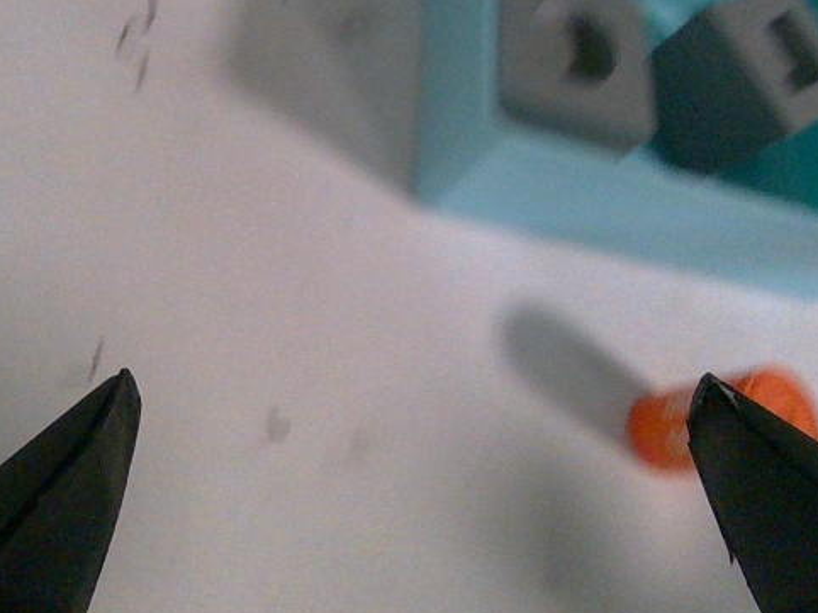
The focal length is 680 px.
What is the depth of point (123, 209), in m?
0.349
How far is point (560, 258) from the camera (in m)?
0.418
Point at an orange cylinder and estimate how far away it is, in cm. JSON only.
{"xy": [654, 423], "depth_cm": 37.1}
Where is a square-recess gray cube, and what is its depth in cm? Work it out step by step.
Pixel: (752, 72)
Opposite edges: (705, 8), (775, 141)
Size in pixels = √((775 − 705)² + (141 − 8)²) = 150 px
True size ≈ 9.1 cm
Depth = focal length × true size ÷ size in pixels = 680 × 9.1 ÷ 150 = 41.3 cm
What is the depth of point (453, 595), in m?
0.324
